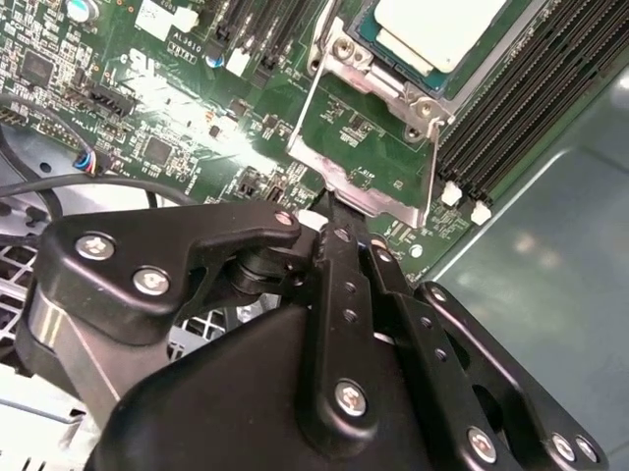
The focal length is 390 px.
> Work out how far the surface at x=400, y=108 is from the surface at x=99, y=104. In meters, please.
About 0.134 meters apart.
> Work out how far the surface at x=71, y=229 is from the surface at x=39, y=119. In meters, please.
About 0.147 meters apart.
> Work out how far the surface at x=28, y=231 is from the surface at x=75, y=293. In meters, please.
About 0.192 meters apart.
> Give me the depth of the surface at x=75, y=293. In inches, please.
It's about 2.5 inches away.
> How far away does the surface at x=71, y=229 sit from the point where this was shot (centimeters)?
I'd say 7.0 centimeters.
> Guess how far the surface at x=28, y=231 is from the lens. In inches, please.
Depth: 8.5 inches.
